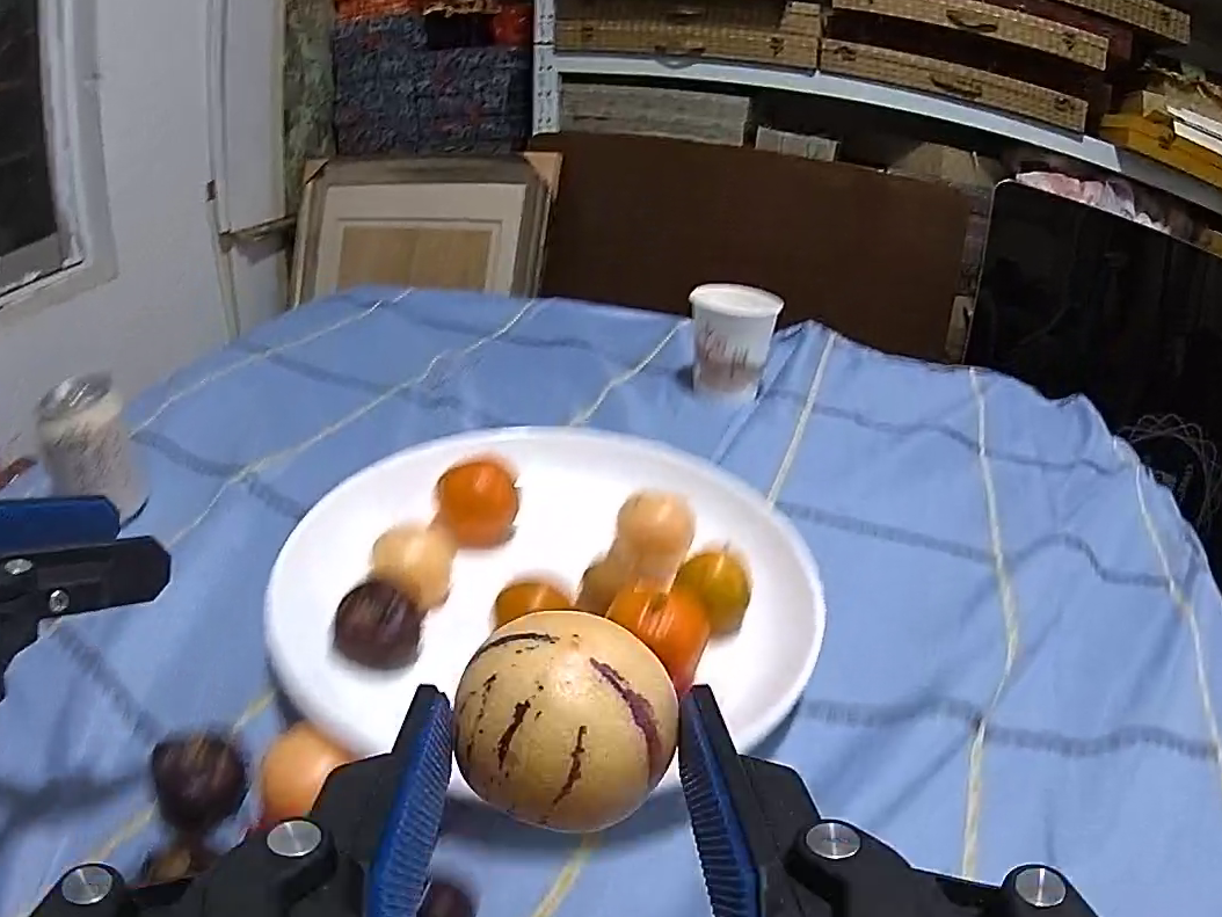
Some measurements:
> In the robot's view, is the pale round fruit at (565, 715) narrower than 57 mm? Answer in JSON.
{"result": true}
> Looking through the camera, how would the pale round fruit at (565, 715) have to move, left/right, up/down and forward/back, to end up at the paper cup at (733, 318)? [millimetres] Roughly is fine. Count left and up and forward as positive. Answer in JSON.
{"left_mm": -127, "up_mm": 188, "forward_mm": 411}
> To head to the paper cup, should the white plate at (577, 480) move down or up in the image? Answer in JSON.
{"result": "up"}
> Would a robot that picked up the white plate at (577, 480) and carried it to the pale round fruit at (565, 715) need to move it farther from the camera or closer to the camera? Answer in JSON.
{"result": "closer"}
